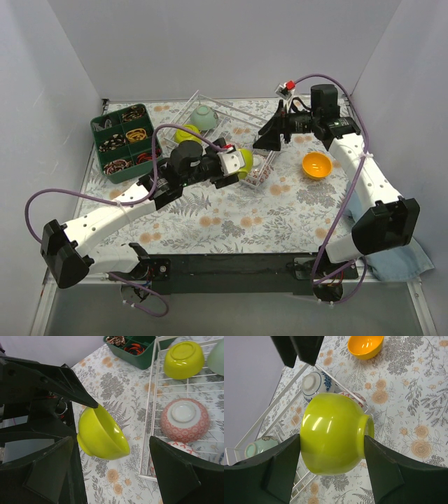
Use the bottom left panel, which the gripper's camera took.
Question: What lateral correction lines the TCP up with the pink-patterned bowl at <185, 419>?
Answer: That's 16cm to the right.

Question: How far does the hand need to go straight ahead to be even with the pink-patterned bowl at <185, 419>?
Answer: Approximately 12cm.

